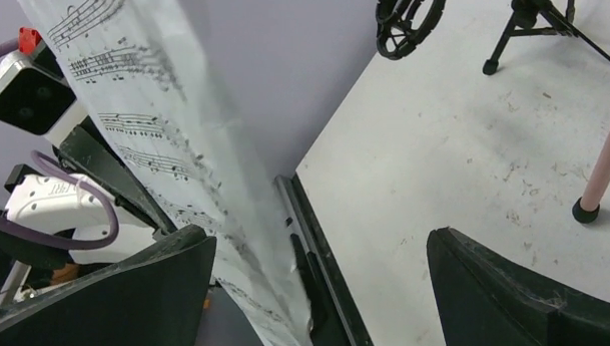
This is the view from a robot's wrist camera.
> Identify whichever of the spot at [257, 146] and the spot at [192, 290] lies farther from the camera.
The spot at [257, 146].
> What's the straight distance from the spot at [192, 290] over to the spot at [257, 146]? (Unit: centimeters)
76.6 centimeters.
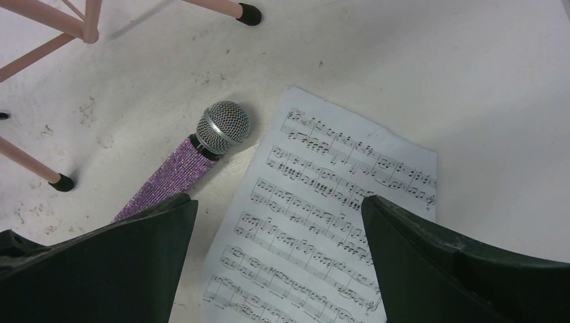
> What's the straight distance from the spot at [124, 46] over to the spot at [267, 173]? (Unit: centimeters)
23.7 centimeters.
